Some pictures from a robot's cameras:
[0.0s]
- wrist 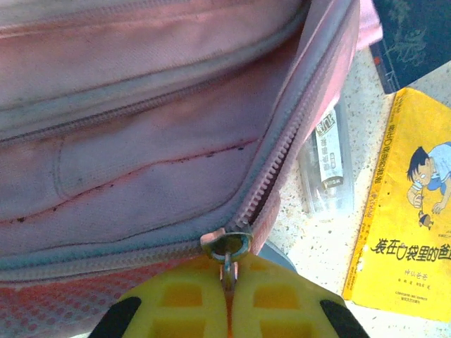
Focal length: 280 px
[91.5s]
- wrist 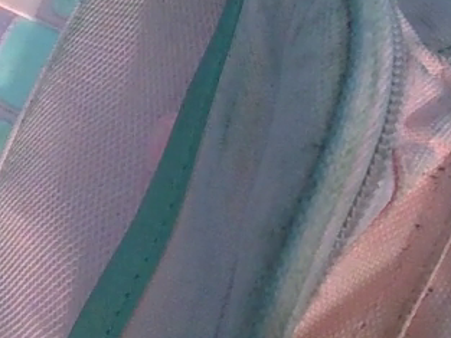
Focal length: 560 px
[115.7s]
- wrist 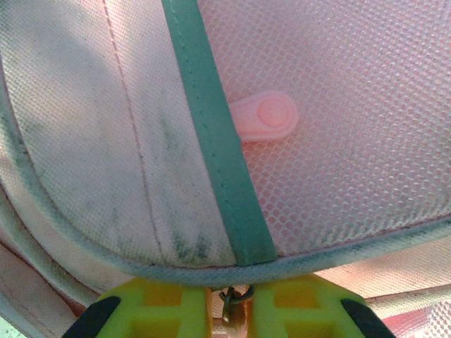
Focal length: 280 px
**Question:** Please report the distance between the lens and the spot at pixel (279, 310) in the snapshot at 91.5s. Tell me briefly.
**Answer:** 73 mm.

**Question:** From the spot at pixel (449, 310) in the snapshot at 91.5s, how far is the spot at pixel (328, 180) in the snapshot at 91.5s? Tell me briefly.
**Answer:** It's about 37 mm.

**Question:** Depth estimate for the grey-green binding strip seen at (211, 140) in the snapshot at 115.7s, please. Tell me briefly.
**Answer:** It's about 73 mm away.

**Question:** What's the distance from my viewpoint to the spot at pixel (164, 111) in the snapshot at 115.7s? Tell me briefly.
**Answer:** It's 77 mm away.

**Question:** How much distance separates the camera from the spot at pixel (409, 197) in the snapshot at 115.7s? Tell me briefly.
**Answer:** 75 mm.

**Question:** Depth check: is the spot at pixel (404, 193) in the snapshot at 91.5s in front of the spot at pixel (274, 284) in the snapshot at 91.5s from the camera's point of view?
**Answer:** No.

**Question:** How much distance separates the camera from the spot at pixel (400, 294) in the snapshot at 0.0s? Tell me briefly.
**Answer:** Somewhere near 263 mm.

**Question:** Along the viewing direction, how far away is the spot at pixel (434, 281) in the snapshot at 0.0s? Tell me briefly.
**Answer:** It's about 279 mm away.

